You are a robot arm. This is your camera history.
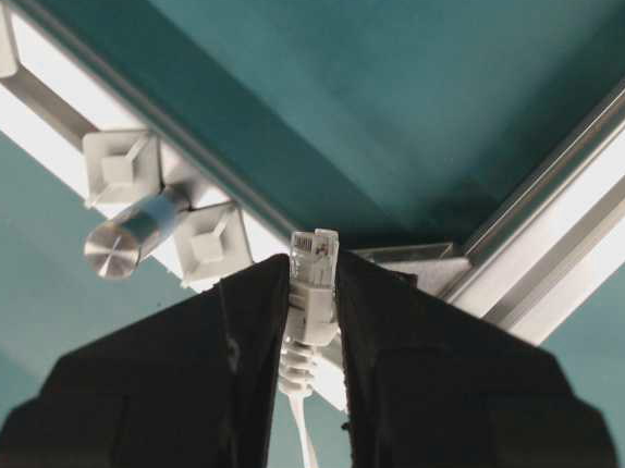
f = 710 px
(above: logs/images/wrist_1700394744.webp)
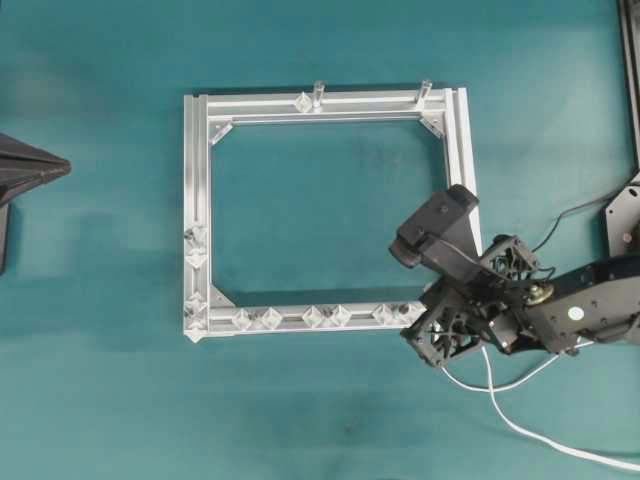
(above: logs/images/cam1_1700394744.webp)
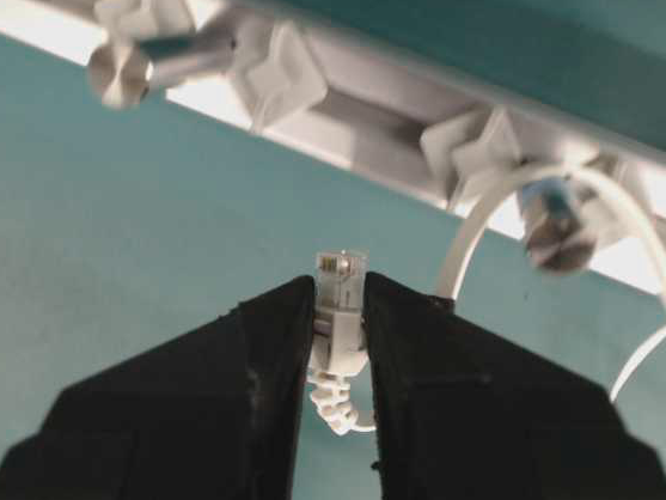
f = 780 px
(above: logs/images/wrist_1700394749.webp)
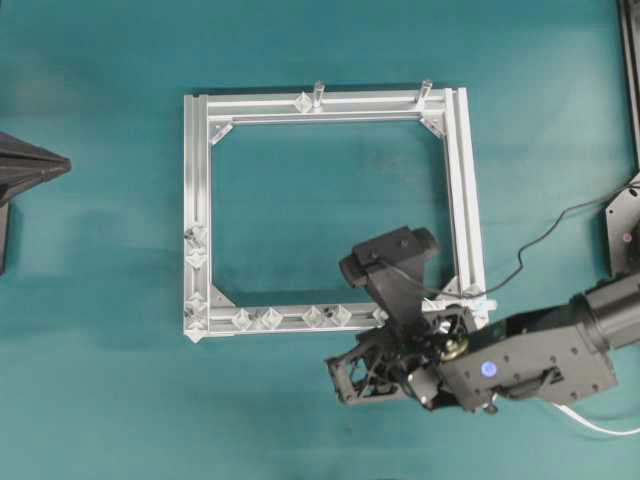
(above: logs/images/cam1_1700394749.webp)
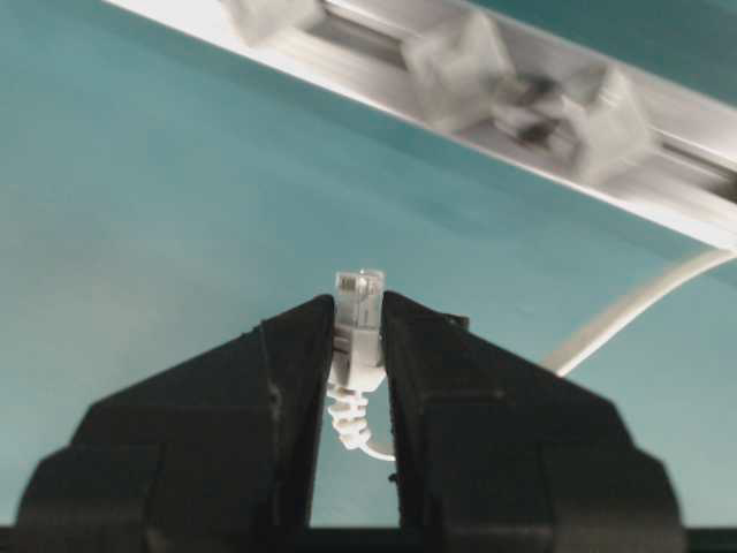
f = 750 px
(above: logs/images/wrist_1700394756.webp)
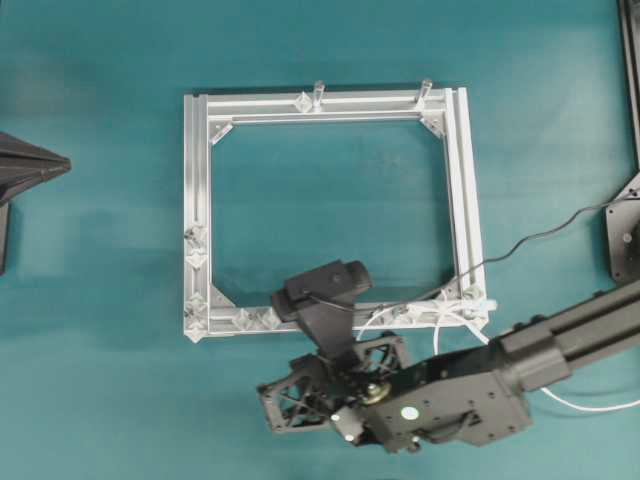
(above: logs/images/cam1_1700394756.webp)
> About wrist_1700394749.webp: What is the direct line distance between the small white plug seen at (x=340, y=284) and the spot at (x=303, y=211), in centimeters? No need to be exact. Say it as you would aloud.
seven centimetres
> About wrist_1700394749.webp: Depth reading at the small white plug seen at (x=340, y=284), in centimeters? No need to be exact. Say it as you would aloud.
sixteen centimetres
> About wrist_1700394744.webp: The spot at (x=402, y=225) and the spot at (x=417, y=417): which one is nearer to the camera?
the spot at (x=417, y=417)
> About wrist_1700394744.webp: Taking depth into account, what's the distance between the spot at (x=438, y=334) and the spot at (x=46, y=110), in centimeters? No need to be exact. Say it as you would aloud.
fifteen centimetres
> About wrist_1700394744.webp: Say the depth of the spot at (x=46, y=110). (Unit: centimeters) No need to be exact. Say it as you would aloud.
twenty centimetres
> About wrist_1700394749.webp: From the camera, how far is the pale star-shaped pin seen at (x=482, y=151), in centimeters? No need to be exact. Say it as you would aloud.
eighteen centimetres
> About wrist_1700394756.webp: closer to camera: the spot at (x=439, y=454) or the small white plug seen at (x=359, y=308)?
the spot at (x=439, y=454)
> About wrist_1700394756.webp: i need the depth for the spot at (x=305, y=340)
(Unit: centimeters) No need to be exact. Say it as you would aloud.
twelve centimetres
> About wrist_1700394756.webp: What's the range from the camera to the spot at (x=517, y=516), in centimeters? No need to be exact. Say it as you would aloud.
seven centimetres
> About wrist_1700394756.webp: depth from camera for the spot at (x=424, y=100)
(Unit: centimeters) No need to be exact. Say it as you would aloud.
seventeen centimetres
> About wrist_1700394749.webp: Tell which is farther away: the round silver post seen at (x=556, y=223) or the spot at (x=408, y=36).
the spot at (x=408, y=36)
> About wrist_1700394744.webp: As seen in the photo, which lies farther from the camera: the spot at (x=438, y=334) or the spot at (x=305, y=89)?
the spot at (x=305, y=89)
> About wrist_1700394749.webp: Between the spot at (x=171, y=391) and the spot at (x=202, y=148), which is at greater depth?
the spot at (x=202, y=148)
